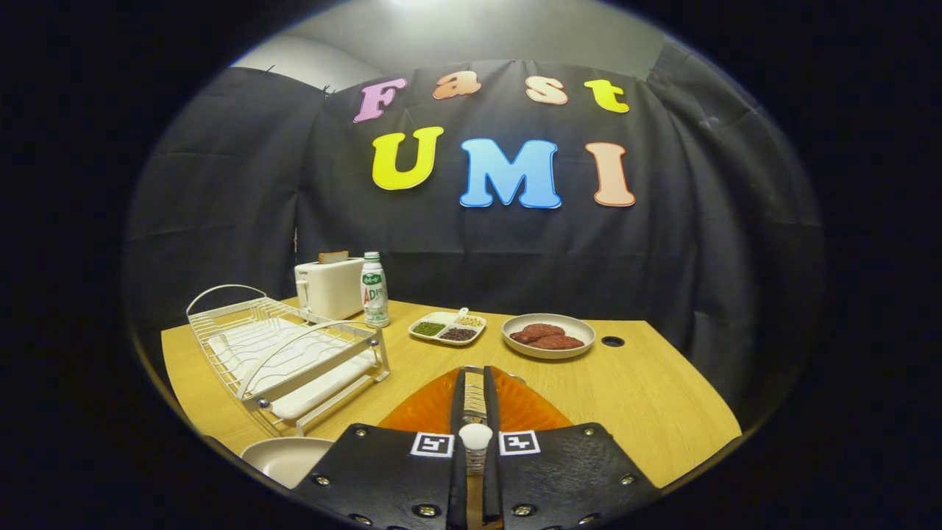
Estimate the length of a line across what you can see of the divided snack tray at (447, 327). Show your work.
True span: about 16.8 cm
Opposite edges: (409, 327), (485, 327)
Span in the image = 485 - 409 = 76 px
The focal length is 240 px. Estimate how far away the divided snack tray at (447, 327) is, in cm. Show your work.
Distance = focal length * true span / span in the image = 240 * 16.8 / 76 = 53.1 cm
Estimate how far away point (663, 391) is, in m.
0.225
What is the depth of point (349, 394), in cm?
24.3
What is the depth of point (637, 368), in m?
0.306
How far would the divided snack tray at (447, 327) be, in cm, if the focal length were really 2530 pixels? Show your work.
Distance = focal length * true span / span in the image = 2530 * 16.8 / 76 = 559.3 cm
